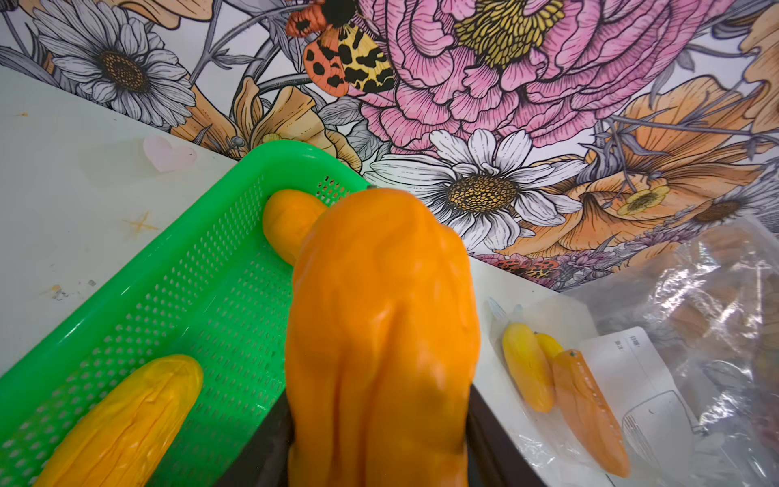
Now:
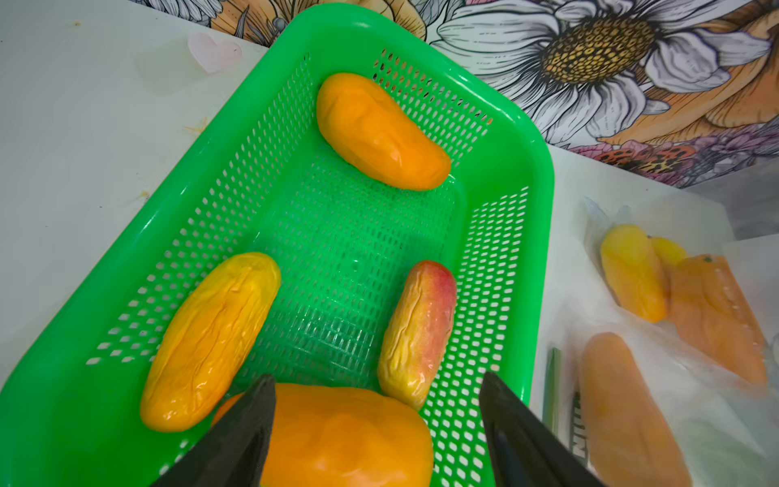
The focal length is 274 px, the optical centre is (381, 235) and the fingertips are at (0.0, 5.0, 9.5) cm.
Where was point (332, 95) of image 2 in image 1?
[279, 207]
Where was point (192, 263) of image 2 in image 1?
[105, 370]
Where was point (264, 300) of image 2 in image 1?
[181, 409]
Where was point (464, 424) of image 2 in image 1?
out of view
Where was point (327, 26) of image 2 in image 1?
[281, 155]
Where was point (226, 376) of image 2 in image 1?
out of view
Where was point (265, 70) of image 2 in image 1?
[222, 188]
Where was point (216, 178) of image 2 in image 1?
[155, 283]
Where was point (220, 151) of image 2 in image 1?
[166, 258]
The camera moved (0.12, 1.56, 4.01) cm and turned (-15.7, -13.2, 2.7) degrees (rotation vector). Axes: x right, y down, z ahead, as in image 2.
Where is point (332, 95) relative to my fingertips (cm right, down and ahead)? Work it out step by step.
Match in image 1: (279, 207)
Lens distortion: small, but non-square pixels can throw off triangulation
Depth ≈ 25.0 cm
Right of the camera ≈ -4.4 cm
Down from the camera ≈ -12.0 cm
Offset = (right, down, depth) - fingertips = (-4.4, -12.0, 25.0) - (0.0, 5.0, 9.5) = (-4.4, -17.0, 15.5) cm
Between the fingers? no
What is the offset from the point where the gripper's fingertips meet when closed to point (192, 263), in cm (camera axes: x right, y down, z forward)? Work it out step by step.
Match in image 1: (105, 370)
Lens distortion: small
Without the rotation = (105, 370) rotated by (15.7, 13.2, -2.7) degrees = (229, 280)
Disparity in x = 229 - 192 = 37 px
Pixels from centre = 229 - 381 = -152 px
Depth = (focal length × move right - pixels from centre × move ahead) / disparity = (274 × 0.12 - (-152) × 4.01) / 37 = (32.88 - (-609.52)) / 37 = 642.4 / 37 = 17.4 cm
Right of the camera ≈ -12.0 cm
Down from the camera ≈ 1.6 cm
Offset = (right, down, depth) - fingertips = (-12.0, 1.6, 17.4) - (0.0, 5.0, 9.5) = (-12.0, -3.4, 7.9) cm
Between the fingers? no
